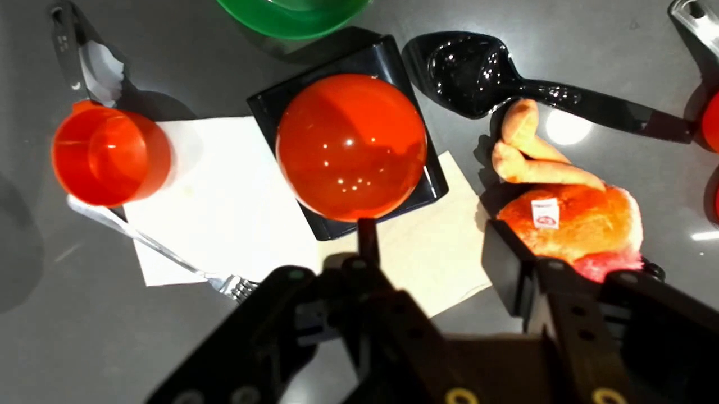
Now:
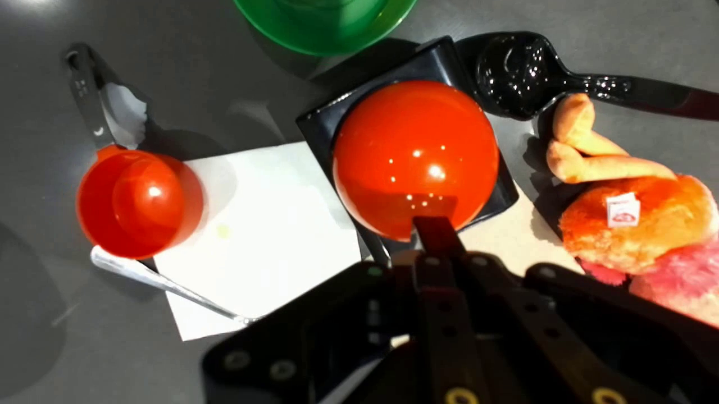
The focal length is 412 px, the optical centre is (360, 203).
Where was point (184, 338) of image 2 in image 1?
[148, 283]
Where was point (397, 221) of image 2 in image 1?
[330, 203]
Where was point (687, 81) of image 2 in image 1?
[636, 98]
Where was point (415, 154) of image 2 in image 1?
[348, 142]
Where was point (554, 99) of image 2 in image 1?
[504, 101]
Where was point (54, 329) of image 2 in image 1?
[31, 262]
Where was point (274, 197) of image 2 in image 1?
[238, 165]
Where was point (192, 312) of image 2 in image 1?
[157, 261]
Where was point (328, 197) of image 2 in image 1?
hidden
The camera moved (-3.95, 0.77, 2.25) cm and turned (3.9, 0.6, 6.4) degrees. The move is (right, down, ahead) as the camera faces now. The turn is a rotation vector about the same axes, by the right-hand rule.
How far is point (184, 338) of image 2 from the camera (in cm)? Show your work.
In image 1: (148, 283)
Lens distortion: small
Without the rotation = (148, 283) rotated by (-3.9, -0.6, -6.4) degrees = (151, 337)
Shift in x = 151 - 184 = -33 px
Pixels from centre = 151 - 360 = -209 px
Depth = (focal length * move right - pixels from centre * move ahead) / shift = (412 * (-3.95) - (-209) * 2.25) / (-33) = (-1627.4 - (-470.25)) / (-33) = -1157.15 / (-33) = 35.1 cm
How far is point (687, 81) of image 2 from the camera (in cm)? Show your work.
In image 1: (636, 98)
Lens distortion: small
Without the rotation = (636, 98) rotated by (-3.9, -0.6, -6.4) degrees = (614, 99)
Shift in x = 614 - 687 = -73 px
Pixels from centre = 614 - 360 = 254 px
Depth = (focal length * move right - pixels from centre * move ahead) / shift = (412 * (-3.95) - 254 * 2.25) / (-73) = (-1627.4 - 571.5) / (-73) = -2198.9 / (-73) = 30.1 cm
